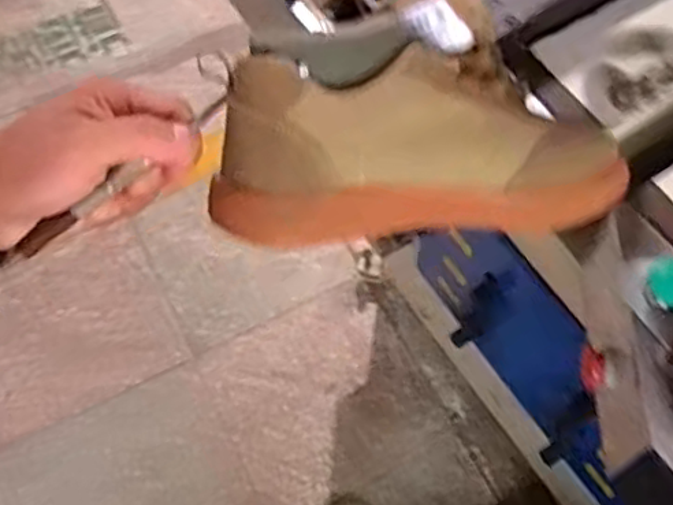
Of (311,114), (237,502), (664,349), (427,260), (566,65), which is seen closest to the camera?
(311,114)

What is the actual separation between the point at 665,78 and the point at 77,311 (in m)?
1.27

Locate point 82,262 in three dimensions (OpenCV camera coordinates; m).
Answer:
(-0.517, 0.017, 1.675)

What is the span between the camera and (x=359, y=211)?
1.481 ft

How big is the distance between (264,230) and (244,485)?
112.5 centimetres

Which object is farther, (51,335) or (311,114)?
(51,335)

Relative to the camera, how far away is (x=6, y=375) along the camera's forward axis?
62.13 inches

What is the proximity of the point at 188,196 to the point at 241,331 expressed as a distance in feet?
1.04

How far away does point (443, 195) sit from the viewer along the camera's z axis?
46.5 cm

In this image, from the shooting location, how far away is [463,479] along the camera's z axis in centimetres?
145.1

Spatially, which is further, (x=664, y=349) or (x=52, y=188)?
(x=664, y=349)

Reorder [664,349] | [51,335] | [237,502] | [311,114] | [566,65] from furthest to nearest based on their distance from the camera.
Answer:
[51,335] → [237,502] → [566,65] → [664,349] → [311,114]

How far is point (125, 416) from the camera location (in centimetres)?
154.5

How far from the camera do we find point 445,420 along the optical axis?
58.71 inches

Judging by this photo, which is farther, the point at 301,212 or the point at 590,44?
the point at 590,44

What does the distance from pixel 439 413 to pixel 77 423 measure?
68.0 cm

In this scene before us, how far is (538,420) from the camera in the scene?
1195 mm

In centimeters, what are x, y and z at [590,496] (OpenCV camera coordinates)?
(38.2, 36.4, 117.1)

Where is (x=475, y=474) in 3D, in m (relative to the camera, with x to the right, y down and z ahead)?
(0.257, 0.404, 1.447)

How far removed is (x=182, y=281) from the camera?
1.65 metres

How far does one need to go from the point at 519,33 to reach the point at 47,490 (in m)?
1.21

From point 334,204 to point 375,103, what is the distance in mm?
61

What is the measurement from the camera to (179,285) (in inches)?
64.92
